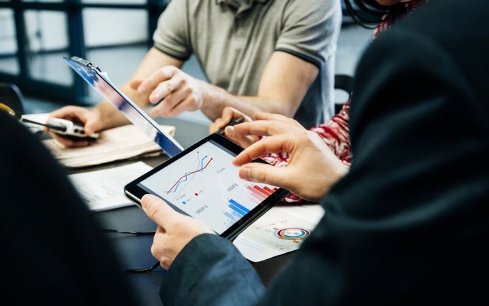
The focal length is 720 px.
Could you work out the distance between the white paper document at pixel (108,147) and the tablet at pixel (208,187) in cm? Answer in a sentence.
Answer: Measured in 3D, the distance from the white paper document at pixel (108,147) to the tablet at pixel (208,187) is 41 cm.
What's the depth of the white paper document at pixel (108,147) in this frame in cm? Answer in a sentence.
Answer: The white paper document at pixel (108,147) appears at a camera distance of 140 cm.
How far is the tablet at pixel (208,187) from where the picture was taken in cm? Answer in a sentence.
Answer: The z-distance from the camera to the tablet at pixel (208,187) is 106 cm.
